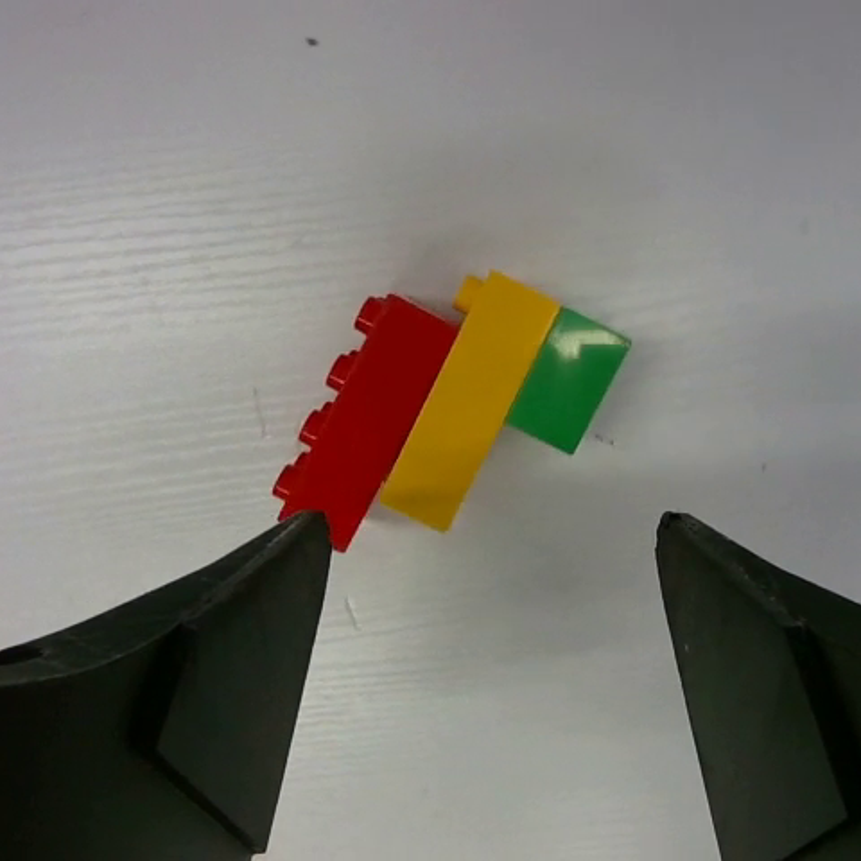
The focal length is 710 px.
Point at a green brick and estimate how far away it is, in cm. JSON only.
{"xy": [580, 354], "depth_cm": 16.7}
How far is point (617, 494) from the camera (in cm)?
20.6
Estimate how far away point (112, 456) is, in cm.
20.4
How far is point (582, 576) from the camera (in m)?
0.210
